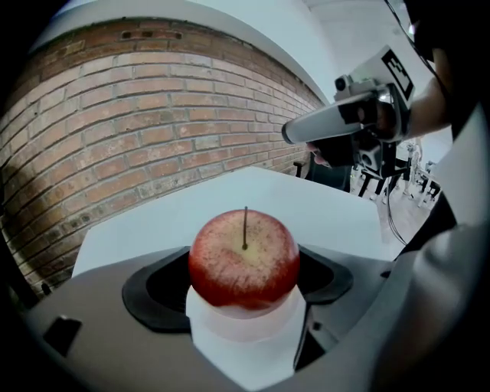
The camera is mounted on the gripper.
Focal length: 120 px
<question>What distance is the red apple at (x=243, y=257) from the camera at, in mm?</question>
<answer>The depth is 72 mm.</answer>
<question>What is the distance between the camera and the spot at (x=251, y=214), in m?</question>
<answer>Looks like 0.098 m.</answer>
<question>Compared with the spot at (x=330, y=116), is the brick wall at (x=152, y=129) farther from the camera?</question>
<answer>Yes.</answer>
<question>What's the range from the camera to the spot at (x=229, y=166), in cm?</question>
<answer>The camera is 54.5 cm from the spot at (x=229, y=166).</answer>
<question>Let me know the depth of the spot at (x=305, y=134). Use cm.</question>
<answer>It's about 10.0 cm away.</answer>
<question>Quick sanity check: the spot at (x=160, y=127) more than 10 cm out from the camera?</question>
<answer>Yes.</answer>
